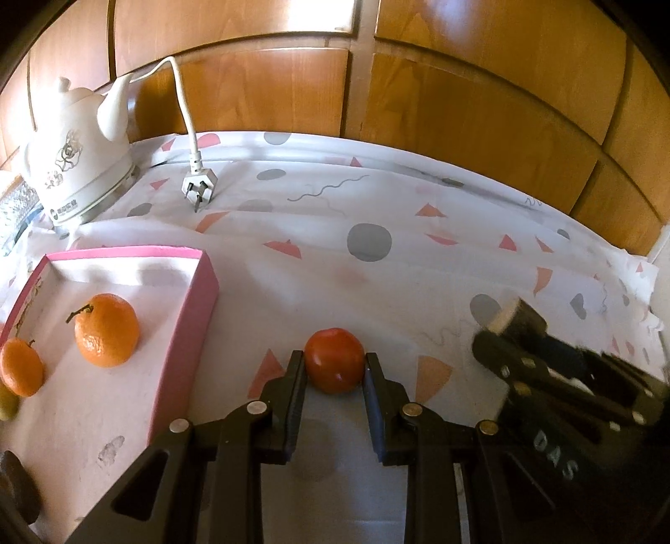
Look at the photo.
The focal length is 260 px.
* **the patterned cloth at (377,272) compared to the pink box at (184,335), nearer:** pink box
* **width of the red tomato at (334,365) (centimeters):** 2.6
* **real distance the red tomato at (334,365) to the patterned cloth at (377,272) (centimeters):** 8.1
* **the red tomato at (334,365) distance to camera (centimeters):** 10.7
